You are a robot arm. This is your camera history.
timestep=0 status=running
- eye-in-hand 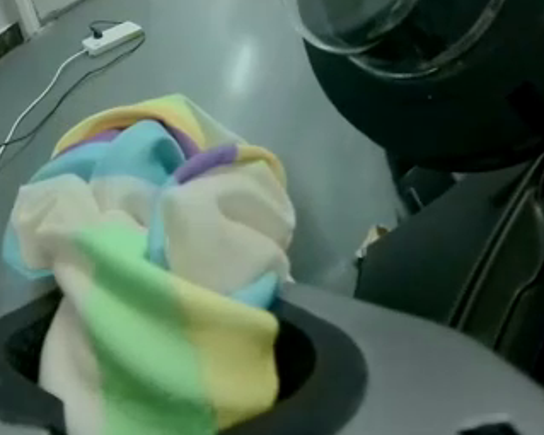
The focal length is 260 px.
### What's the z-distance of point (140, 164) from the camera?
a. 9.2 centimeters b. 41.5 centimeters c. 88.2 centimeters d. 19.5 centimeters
a.

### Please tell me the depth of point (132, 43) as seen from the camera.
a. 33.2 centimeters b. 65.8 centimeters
b.

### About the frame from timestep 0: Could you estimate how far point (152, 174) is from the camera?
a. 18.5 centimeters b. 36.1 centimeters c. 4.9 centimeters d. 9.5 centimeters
d.

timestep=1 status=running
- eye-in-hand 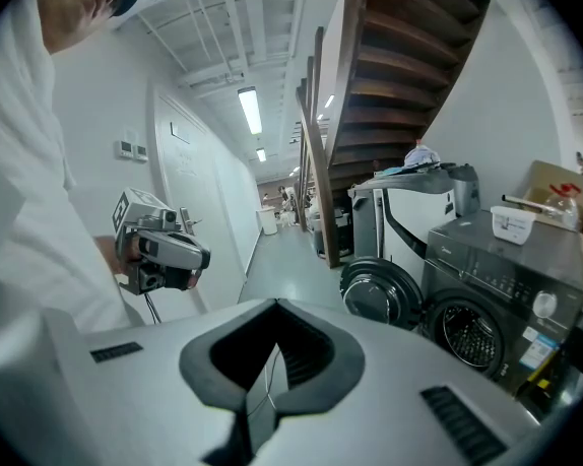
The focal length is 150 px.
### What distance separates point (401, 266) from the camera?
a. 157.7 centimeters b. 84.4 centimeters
b.

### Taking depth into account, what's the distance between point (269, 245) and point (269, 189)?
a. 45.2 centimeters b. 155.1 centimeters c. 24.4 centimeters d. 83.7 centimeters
b.

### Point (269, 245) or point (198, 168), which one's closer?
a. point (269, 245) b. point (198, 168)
b.

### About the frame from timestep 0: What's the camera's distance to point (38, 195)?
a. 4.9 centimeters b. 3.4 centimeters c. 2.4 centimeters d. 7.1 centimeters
d.

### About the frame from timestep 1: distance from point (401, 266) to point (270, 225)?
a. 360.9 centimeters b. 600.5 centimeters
a.

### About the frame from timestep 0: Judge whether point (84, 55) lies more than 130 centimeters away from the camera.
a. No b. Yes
a.

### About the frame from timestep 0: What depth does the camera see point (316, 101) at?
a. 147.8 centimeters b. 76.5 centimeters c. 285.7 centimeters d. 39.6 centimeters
b.

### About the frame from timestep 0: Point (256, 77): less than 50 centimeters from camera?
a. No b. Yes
a.

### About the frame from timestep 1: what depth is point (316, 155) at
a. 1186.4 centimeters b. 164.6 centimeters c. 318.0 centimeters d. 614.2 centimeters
b.

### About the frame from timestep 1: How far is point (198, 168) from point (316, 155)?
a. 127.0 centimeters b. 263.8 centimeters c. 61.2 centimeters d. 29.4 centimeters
a.

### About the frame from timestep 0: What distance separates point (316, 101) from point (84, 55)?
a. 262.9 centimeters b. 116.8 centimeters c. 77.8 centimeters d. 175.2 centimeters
c.

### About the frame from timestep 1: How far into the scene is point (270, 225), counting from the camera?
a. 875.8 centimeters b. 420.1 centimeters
b.

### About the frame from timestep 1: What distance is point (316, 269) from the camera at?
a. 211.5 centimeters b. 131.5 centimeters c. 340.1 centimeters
a.

